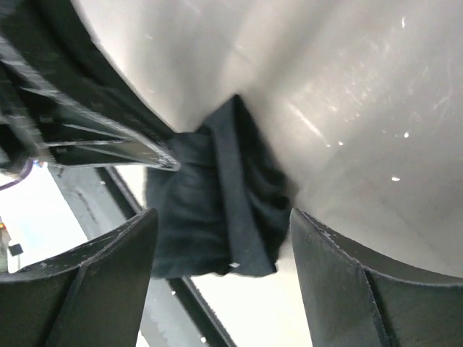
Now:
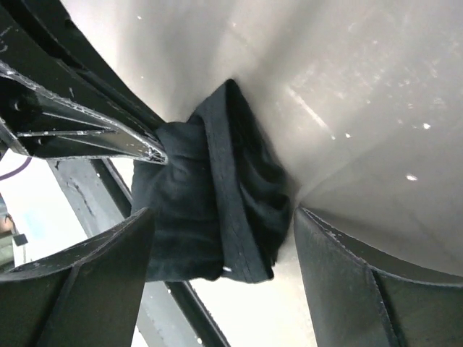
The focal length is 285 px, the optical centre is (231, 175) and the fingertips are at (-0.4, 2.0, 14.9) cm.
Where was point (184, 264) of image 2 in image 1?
[195, 262]
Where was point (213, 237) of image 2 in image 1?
[221, 236]
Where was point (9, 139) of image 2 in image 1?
[33, 149]
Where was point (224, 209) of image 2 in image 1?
[232, 210]
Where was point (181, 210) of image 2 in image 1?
[192, 213]
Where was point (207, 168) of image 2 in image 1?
[216, 174]
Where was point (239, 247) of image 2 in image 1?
[246, 244]
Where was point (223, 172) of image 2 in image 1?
[231, 177]
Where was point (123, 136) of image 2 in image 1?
[138, 145]
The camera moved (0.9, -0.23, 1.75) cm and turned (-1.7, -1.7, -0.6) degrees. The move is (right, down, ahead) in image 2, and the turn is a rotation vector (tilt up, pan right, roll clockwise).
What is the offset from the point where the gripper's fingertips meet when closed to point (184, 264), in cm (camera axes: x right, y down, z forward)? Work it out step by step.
Match in image 1: (195, 262)
Lens distortion: small
With the camera's turn undone = (195, 262) rotated by (1.7, 1.7, 0.6) degrees = (203, 252)
Disparity in x = 203 - 184 = 19 px
Pixels from centre = 203 - 231 = -28 px
Depth = (focal length * move right - pixels from centre * move ahead) / disparity = (285 * 0.9 - (-28) * 1.75) / 19 = (256.5 - (-49)) / 19 = 305.5 / 19 = 16.1 cm
Right of the camera = (x - centre x) * depth / focal length = (184 - 231) * 16.1 / 285 = -2.7 cm
Down from the camera = (y - centre y) * depth / focal length = (264 - 175) * 16.1 / 285 = 5.0 cm
Offset = (right, down, depth) - fingertips = (-2.7, 5.0, 16.1) - (-0.4, 2.0, 14.9) = (-2.3, 3.0, 1.2) cm
If I closed now, would that point be between the fingertips? no
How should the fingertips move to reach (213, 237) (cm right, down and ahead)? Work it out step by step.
Match in image 1: (221, 236)
Lens distortion: small
With the camera's turn undone = (221, 236) rotated by (1.7, 1.7, 0.6) degrees = (229, 227)
Disparity in x = 229 - 213 = 16 px
Pixels from centre = 229 - 231 = -2 px
Depth = (focal length * move right - pixels from centre * move ahead) / disparity = (285 * 0.9 - (-2) * 1.75) / 16 = (256.5 - (-3.5)) / 16 = 260 / 16 = 16.2 cm
Right of the camera = (x - centre x) * depth / focal length = (213 - 231) * 16.2 / 285 = -1.0 cm
Down from the camera = (y - centre y) * depth / focal length = (237 - 175) * 16.2 / 285 = 3.5 cm
Offset = (right, down, depth) - fingertips = (-1.0, 3.5, 16.2) - (-0.4, 2.0, 14.9) = (-0.6, 1.5, 1.3) cm
If I closed now, would that point be between the fingertips? no
